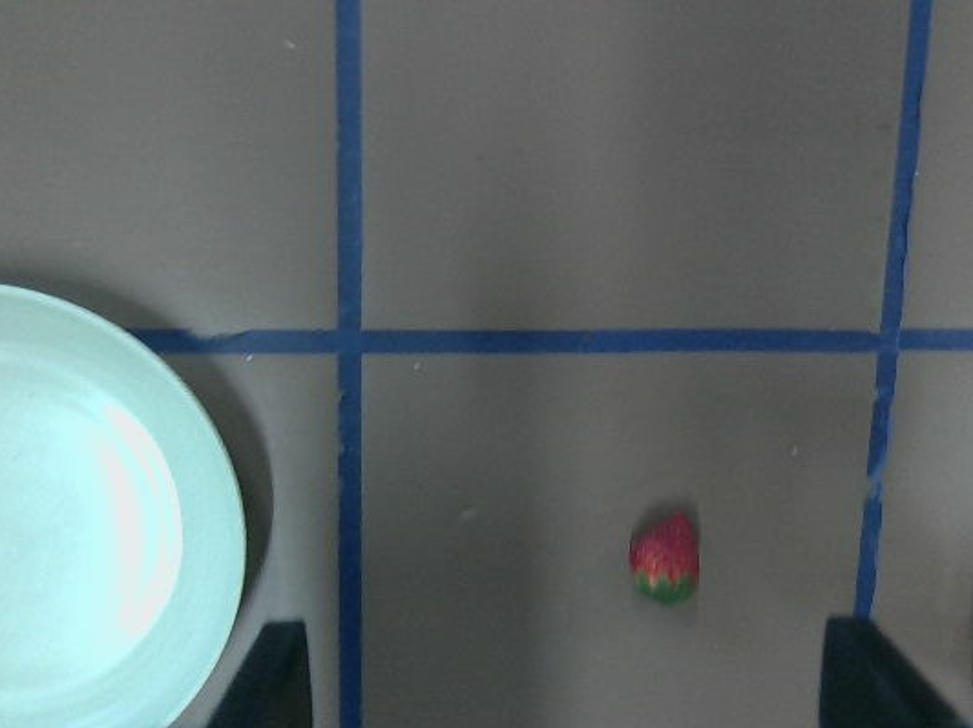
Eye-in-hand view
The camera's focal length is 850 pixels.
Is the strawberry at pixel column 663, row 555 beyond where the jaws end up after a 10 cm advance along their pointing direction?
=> yes
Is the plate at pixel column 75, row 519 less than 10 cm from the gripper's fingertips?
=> no
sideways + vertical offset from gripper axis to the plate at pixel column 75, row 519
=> left by 18.8 cm, down by 3.3 cm
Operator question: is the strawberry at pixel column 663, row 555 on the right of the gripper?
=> yes
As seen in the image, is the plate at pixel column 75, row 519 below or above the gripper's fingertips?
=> above
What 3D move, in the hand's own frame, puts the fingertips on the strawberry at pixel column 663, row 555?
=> right by 5.2 cm, down by 5.3 cm, forward by 19.6 cm
